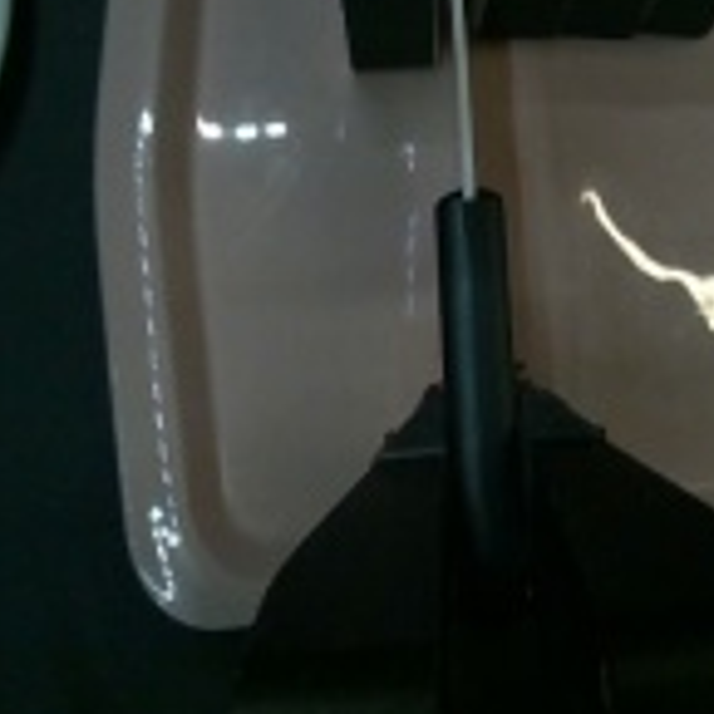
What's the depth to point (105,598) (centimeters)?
17.1
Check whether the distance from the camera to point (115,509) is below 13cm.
no
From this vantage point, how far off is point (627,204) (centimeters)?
17.7
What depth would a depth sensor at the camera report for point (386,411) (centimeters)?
17.2
